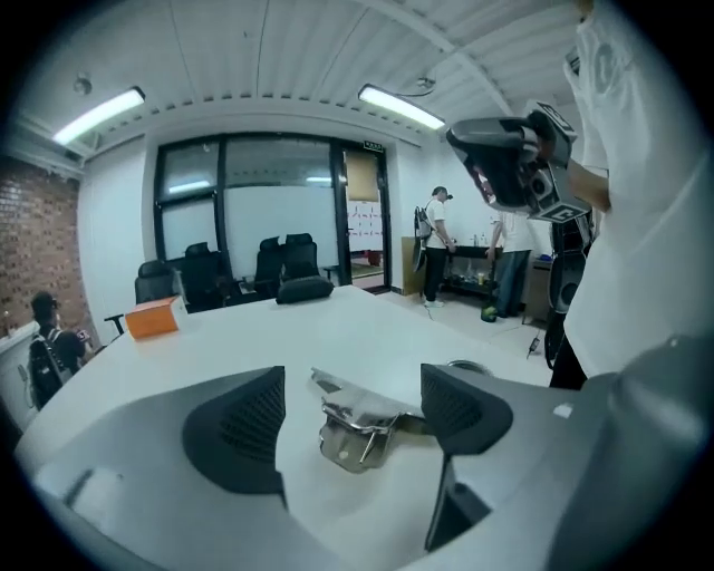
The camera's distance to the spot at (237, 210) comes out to 1.83 metres.
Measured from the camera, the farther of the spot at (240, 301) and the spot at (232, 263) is the spot at (232, 263).
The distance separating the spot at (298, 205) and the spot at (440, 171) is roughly 2.45 metres.
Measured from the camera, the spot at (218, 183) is 1.59 metres away.
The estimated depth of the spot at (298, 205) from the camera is 2.20 metres.
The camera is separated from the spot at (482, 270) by 2.29 metres.
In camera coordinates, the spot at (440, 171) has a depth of 2.43 metres.
